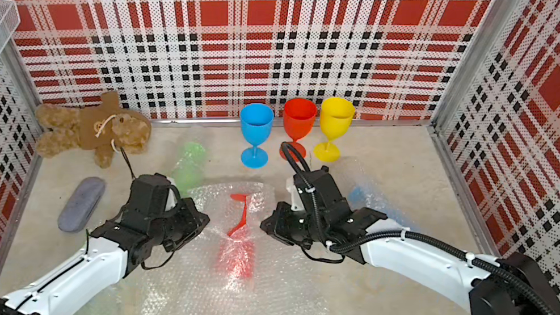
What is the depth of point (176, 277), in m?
0.883
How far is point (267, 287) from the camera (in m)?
0.894
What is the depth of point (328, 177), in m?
0.690
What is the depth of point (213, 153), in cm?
116.2
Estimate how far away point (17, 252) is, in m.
0.978
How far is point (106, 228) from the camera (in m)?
0.648
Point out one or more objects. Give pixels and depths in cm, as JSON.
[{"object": "wrapped yellow glass", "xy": [334, 125], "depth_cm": 105.3}, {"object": "blue wine glass", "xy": [254, 157], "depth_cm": 114.6}]
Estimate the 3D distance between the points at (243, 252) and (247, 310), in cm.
13.6
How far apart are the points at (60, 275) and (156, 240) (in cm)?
21.9
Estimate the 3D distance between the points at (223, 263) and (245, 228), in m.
0.085
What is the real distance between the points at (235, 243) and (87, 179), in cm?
47.8
